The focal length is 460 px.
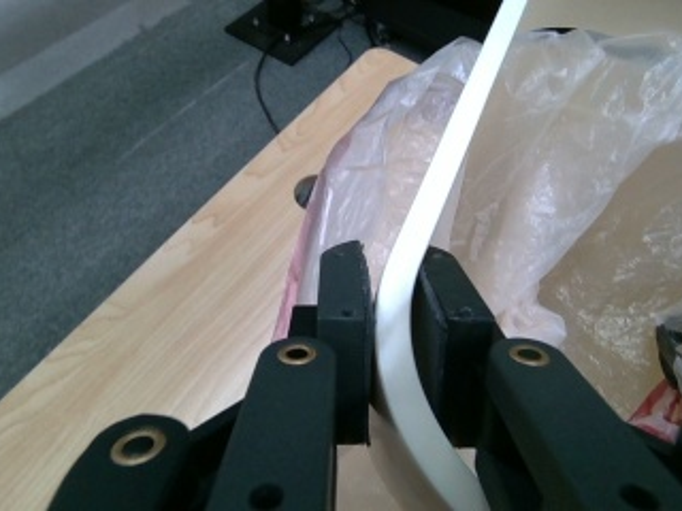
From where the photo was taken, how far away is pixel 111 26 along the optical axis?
63.81 inches

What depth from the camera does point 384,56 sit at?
2.021 feet

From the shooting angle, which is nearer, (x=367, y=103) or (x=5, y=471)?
(x=5, y=471)

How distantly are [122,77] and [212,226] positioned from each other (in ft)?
4.26

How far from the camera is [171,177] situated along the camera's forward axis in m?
1.31

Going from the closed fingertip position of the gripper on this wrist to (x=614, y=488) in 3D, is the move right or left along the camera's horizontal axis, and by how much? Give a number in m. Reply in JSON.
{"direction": "right", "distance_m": 0.018}

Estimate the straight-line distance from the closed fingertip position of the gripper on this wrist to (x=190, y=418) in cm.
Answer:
32.6

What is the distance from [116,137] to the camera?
1.38 metres

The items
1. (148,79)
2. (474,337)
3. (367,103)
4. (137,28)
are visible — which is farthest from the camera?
(137,28)

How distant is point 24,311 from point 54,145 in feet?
1.73

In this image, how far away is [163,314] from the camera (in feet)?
1.39

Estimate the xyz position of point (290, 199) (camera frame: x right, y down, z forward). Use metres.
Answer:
(-0.053, -0.060, 0.494)

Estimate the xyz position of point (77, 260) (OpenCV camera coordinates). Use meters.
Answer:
(-0.668, 0.014, 1.172)

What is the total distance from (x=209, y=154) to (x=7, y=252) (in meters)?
0.58

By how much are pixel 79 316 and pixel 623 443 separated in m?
1.25

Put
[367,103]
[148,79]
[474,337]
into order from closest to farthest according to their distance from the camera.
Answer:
[474,337], [367,103], [148,79]

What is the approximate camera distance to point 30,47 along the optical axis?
154.7 centimetres

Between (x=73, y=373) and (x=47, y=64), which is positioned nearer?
(x=73, y=373)

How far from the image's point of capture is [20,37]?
5.152ft

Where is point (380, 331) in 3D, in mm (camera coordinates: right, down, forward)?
(7, 13, 82)

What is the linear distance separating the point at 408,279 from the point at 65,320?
1.22m

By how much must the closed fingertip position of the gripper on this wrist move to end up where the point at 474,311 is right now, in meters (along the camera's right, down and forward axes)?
(0.012, 0.002, -0.037)

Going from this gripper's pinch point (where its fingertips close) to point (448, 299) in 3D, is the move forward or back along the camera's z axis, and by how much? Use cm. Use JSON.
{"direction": "back", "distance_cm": 3.3}

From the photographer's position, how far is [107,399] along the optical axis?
1.264ft

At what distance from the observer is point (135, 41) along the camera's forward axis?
159.0 cm

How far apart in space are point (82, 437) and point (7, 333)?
90.5 centimetres
